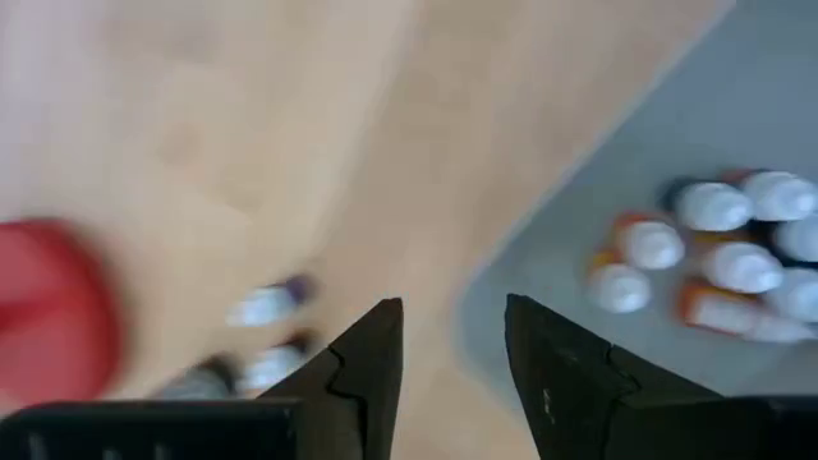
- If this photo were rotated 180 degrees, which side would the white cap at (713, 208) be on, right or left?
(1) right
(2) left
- 2
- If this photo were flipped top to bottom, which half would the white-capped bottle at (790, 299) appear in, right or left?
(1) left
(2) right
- 2
